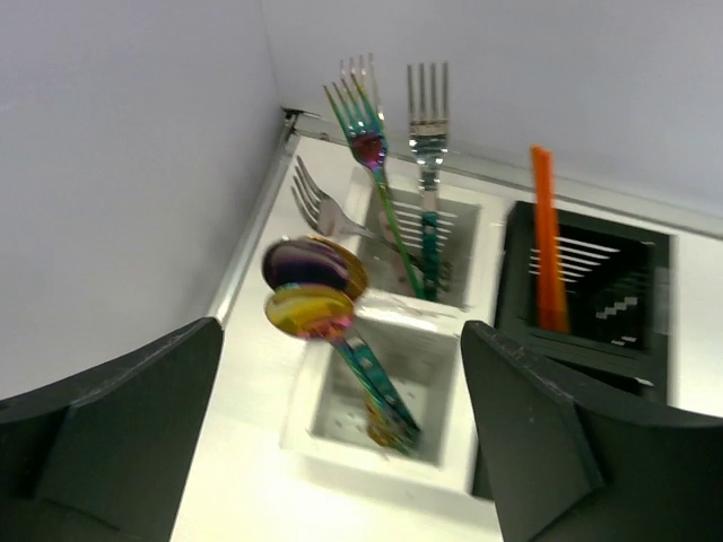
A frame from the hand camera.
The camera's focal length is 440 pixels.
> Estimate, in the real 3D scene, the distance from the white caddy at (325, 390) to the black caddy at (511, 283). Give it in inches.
5.1 inches.
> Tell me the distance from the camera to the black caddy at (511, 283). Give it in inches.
10.7 inches.
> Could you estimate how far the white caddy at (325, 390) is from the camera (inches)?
10.3 inches.
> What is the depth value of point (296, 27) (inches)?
15.3 inches.
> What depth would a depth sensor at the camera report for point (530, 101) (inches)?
15.3 inches.
